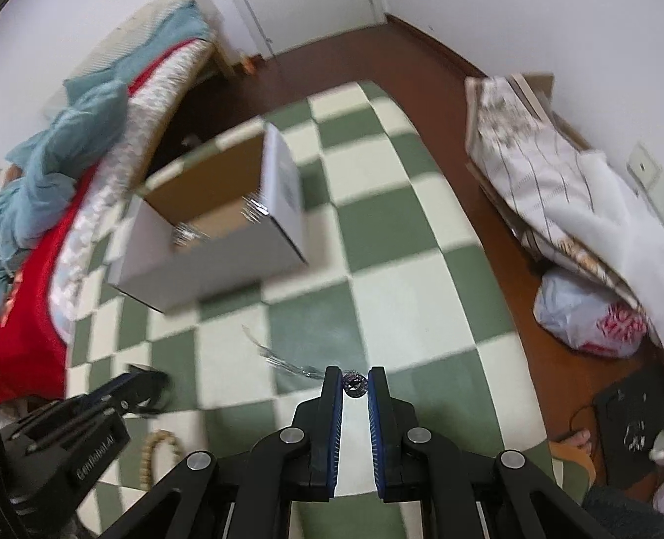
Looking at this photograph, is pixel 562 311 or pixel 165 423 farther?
pixel 562 311

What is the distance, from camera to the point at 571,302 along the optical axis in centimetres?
45.4

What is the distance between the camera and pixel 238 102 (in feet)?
4.995

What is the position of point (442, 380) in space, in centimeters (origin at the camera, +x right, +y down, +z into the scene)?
(7.3, 7.3, 18.3)

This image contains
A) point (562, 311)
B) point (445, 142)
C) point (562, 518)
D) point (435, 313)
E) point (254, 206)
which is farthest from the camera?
point (445, 142)

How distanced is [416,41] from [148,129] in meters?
1.532

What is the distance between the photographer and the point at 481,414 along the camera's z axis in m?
0.163

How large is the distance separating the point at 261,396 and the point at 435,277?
162mm

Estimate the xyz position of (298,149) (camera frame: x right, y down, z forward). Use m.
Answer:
(-0.041, -0.145, 0.345)

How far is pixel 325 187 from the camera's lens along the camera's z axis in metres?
0.298

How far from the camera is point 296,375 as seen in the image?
0.216 meters

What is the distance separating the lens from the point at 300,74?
147.6cm

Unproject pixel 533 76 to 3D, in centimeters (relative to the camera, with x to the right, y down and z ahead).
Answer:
(45.6, -47.7, 49.1)

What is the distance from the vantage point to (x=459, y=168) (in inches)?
32.74

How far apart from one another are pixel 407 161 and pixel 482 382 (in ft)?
0.709

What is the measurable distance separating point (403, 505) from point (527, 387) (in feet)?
0.378

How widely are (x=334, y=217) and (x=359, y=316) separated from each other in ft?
0.325

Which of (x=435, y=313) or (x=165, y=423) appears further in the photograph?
(x=165, y=423)

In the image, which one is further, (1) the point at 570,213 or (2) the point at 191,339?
(1) the point at 570,213

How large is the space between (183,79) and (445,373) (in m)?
1.431

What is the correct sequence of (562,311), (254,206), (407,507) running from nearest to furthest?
(407,507), (254,206), (562,311)

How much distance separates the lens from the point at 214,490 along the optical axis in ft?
0.171

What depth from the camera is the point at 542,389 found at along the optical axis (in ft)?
1.593
